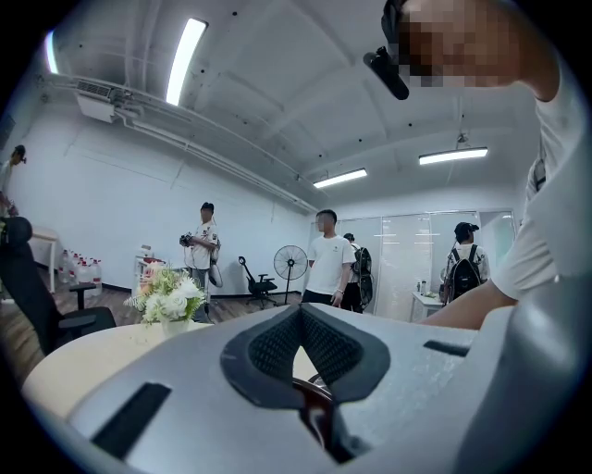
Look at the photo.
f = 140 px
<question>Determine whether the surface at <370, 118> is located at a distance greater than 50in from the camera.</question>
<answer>yes</answer>
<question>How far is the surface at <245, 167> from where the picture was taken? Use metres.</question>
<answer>The surface at <245, 167> sits about 3.250m away.</answer>
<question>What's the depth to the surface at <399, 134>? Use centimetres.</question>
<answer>It's roughly 207.1cm from the lens.</answer>
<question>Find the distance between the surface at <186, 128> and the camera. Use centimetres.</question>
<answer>Depth: 207.6cm.</answer>
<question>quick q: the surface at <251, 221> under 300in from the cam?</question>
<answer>yes</answer>
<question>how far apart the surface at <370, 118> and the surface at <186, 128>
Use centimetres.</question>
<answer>379.1cm or so.</answer>
